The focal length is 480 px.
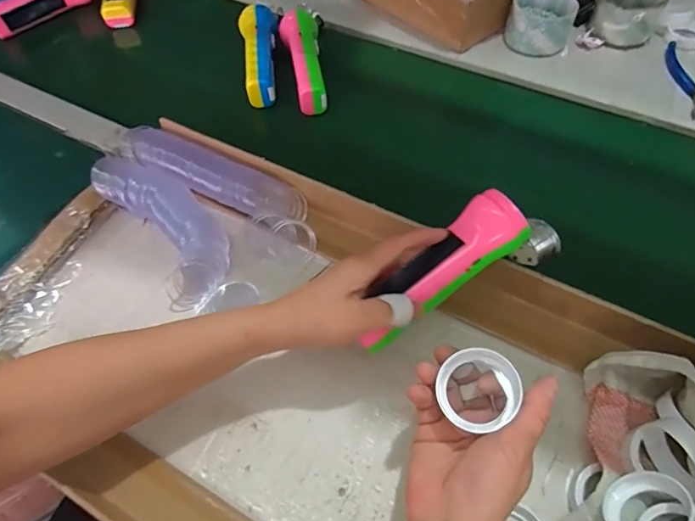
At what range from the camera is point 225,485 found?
38.7cm

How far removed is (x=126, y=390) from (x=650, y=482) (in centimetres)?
36.5

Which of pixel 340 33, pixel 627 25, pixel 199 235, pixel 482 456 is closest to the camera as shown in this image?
pixel 482 456

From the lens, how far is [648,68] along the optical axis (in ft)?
2.095

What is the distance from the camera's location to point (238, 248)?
49.8 cm

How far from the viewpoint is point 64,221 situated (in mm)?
505

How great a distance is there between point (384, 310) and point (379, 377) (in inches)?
3.92

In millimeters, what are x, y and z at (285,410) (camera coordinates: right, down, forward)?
(-54, 131, 415)

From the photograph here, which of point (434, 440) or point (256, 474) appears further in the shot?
point (256, 474)

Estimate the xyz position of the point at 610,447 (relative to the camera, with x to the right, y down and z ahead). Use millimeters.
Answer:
(202, 144, 365)

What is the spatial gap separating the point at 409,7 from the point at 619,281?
46.5 cm

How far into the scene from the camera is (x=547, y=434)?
39.0cm

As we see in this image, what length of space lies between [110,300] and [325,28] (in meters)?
0.500

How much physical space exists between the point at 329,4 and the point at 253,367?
1.944ft

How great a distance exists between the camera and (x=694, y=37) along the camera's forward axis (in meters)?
0.664

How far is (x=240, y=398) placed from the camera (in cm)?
42.5

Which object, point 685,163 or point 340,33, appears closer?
point 685,163

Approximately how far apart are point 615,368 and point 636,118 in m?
0.367

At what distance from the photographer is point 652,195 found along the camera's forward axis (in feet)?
1.754

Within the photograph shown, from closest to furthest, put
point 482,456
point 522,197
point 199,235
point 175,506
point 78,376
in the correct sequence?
point 482,456, point 78,376, point 175,506, point 199,235, point 522,197

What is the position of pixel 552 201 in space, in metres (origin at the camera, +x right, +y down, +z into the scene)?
(0.225, -0.064, 0.531)

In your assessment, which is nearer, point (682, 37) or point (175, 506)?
point (175, 506)

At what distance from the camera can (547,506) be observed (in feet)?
1.189
